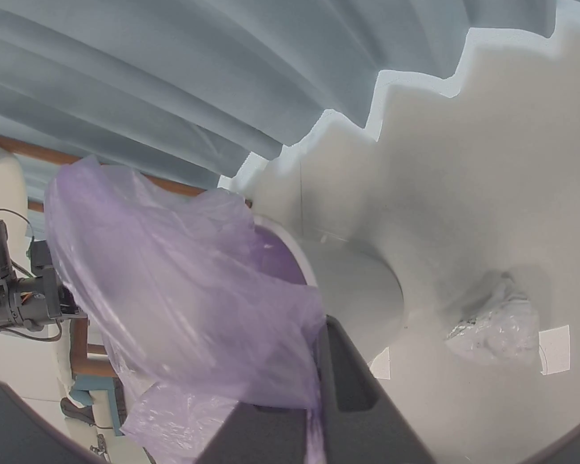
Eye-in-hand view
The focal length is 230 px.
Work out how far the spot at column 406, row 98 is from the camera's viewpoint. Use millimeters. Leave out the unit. 349
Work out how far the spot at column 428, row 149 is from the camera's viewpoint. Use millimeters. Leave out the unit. 321
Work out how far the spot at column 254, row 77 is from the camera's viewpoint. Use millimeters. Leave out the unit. 356
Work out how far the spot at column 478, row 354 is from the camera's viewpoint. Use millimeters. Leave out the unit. 216
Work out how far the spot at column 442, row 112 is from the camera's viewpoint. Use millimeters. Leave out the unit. 301
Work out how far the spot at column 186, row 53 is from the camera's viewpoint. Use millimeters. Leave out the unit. 283
